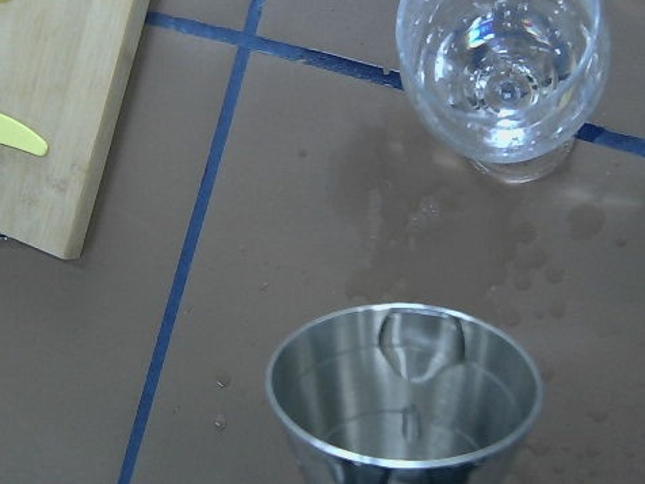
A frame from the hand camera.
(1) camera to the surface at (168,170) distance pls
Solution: Maybe 46.1 centimetres.
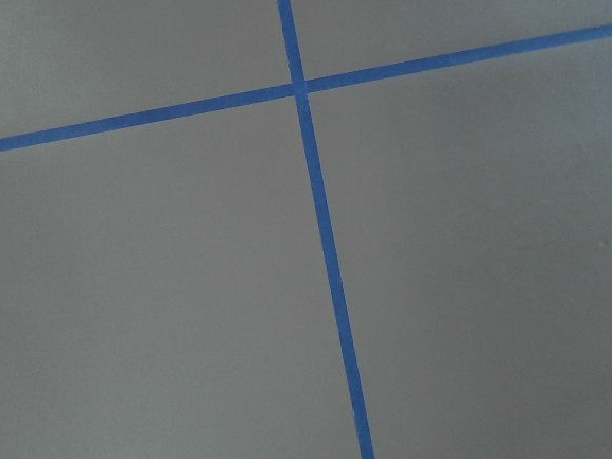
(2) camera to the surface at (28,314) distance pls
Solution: Maybe 37.7 centimetres.
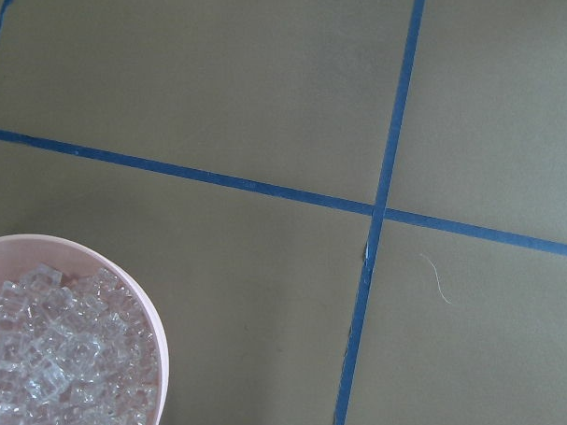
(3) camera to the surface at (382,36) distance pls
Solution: Maybe 41.5 centimetres.
